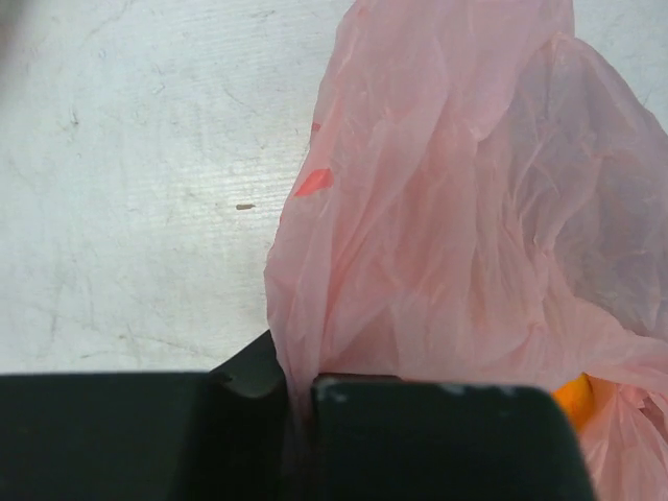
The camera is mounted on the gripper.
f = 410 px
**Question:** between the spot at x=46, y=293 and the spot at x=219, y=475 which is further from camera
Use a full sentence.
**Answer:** From the camera's viewpoint, the farther of the spot at x=46, y=293 and the spot at x=219, y=475 is the spot at x=46, y=293.

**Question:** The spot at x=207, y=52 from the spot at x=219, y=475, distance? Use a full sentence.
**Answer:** distance from the spot at x=207, y=52 to the spot at x=219, y=475 is roughly 280 millimeters

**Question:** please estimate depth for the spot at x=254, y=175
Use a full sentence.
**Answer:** Seen from the camera, the spot at x=254, y=175 lies at a depth of 270 millimeters.

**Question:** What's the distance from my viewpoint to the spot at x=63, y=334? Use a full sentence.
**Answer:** The spot at x=63, y=334 sits 281 millimeters from the camera.

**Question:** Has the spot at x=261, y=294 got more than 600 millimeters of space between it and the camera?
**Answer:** nope

